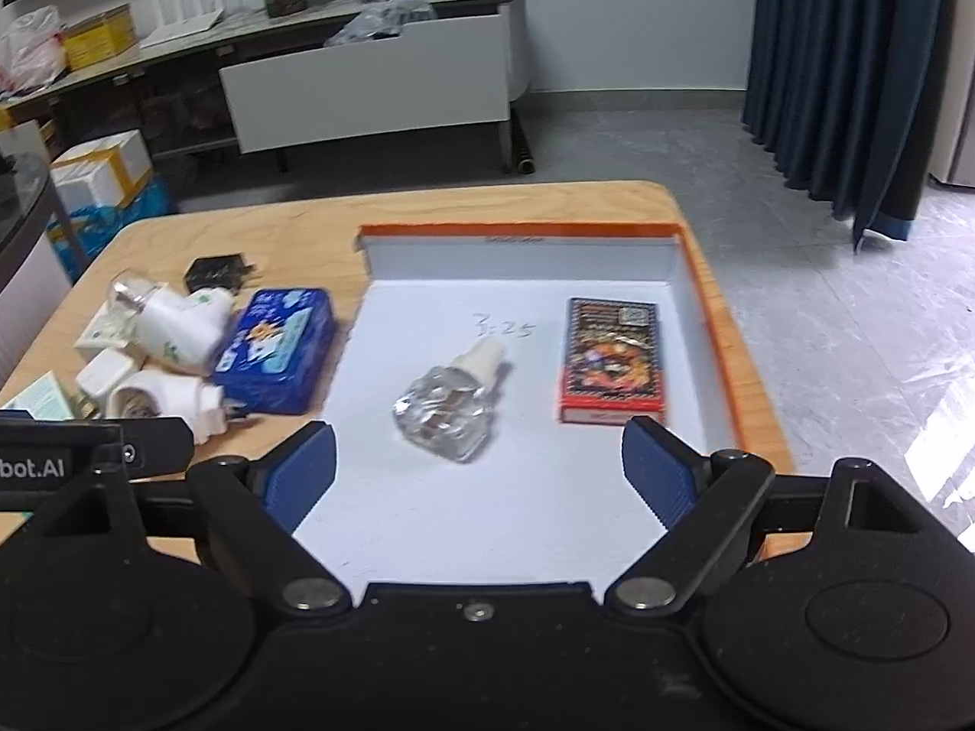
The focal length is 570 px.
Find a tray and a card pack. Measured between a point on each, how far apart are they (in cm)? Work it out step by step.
Tray: at (526, 469), depth ≈ 28.2 cm
Card pack: at (613, 360), depth ≈ 31.0 cm
Gap across the image ≈ 7.3 cm
Depth gap = 31.0 − 28.2 = 2.8 cm
Distance = √(gap across the image² + depth gap²) = √(7.3² + 2.8²) = 7.8 cm
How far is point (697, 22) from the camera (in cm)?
142.0
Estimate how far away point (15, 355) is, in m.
0.495
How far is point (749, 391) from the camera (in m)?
0.302
